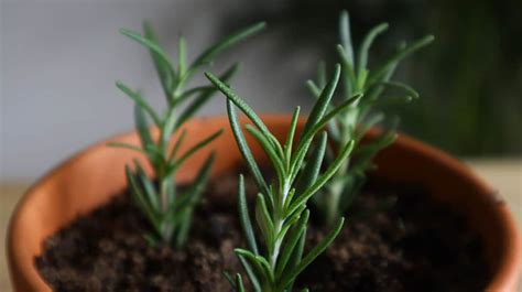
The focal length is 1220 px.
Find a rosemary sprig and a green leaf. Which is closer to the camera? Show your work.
Rosemary sprig: at (170, 123), depth: about 36.0 cm
Green leaf: at (246, 149), depth: about 31.7 cm
Compare the depths: 31.7 < 36.0
Closer to the camera: green leaf
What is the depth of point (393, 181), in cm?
39.7
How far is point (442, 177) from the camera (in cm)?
38.4
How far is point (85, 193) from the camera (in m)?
0.383
